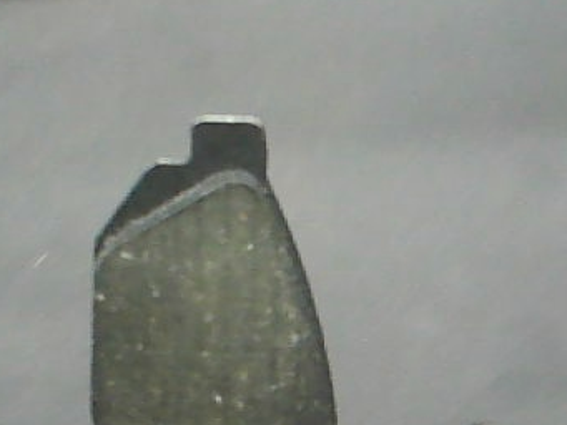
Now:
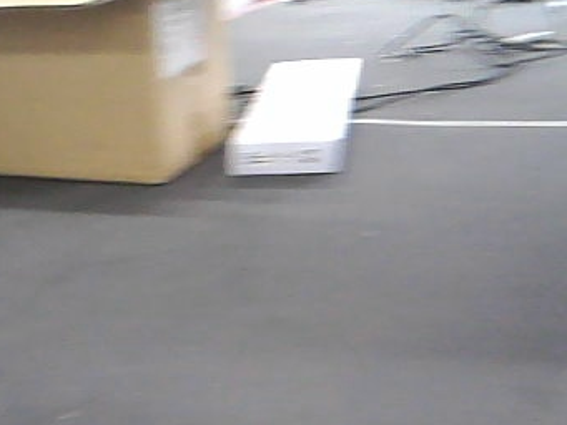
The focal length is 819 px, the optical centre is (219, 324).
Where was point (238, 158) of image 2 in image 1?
out of view
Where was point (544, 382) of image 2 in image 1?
[552, 156]
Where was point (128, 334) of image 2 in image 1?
[91, 151]
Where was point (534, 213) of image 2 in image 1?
out of view
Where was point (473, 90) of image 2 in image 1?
out of view
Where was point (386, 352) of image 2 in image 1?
[377, 140]
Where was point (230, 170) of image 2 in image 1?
out of view
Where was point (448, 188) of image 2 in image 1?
out of view
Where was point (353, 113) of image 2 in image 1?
out of view
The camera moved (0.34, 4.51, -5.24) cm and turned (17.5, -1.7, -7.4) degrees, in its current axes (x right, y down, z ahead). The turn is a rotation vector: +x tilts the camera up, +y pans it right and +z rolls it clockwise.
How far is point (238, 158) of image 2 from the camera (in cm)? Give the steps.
Same point in image 1: out of view, so can't triangulate
Estimated depth ≈ 110.2 cm
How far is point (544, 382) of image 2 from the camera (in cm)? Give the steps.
Same point in image 1: (552, 156)
Lens distortion: small
Corrected for the turn = (552, 156) rotated by (-17.5, 1.7, 7.4) degrees = (581, 454)
Parallax in y = 454 - 382 = 72 px
Pixels from centre = 454 - 324 = 130 px
Depth = (focal length · move down - pixels from centre · move ahead) / parallax = (819 · 4.51 - 130 · (-5.24)) / 72 = (3693.69 - (-681.2)) / 72 = 4374.89 / 72 = 60.8 cm
